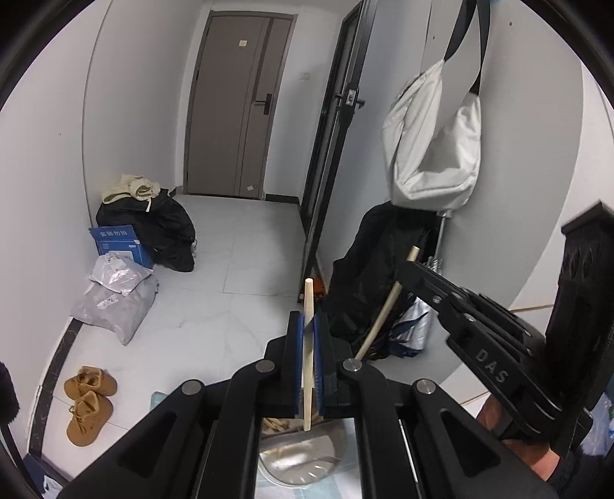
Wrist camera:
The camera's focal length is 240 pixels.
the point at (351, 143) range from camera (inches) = 37.6
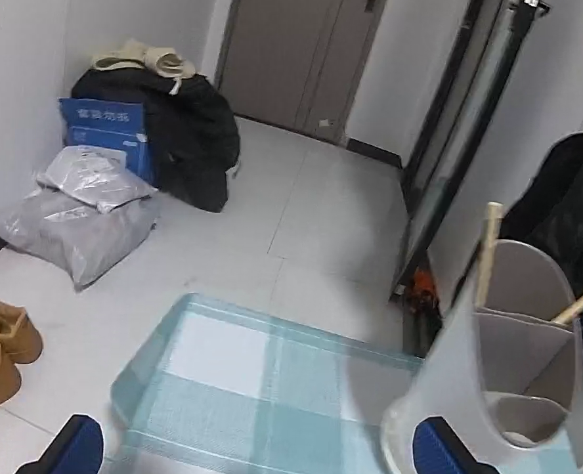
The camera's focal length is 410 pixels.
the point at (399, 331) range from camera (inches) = 43.5
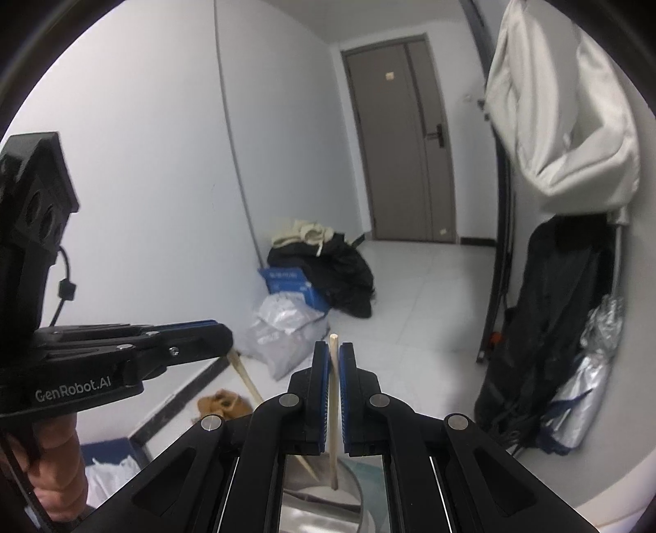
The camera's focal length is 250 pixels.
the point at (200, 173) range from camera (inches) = 37.0
